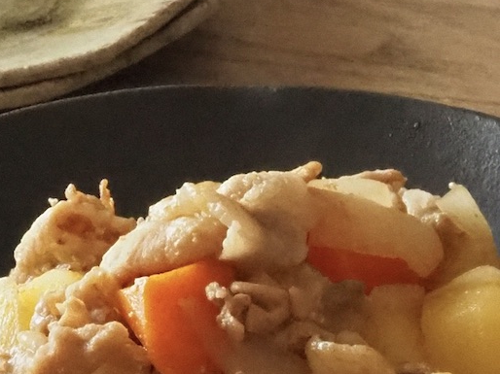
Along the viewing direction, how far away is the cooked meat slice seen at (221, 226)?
roughly 12.9 in
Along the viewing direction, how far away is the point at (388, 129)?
roughly 16.2 in
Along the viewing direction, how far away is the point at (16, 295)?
roughly 13.9 in
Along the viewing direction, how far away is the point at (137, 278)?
roughly 13.0 in
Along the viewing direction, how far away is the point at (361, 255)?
roughly 13.3 in
